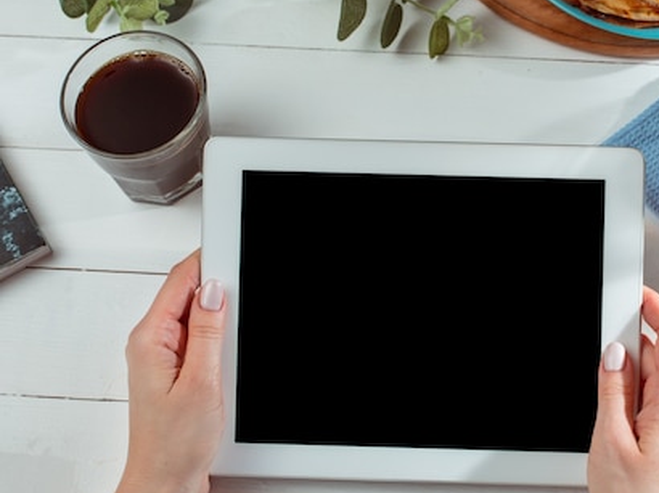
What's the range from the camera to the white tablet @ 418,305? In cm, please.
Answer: It's 82.0 centimeters away.
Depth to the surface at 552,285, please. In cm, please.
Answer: 81.4 centimeters, roughly.
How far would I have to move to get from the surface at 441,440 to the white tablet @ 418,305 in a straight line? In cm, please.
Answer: It's about 7.7 centimeters.
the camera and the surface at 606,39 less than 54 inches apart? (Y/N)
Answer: Y
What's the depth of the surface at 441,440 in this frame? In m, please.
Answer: The surface at 441,440 sits about 0.821 meters away.
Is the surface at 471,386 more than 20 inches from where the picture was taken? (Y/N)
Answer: Y
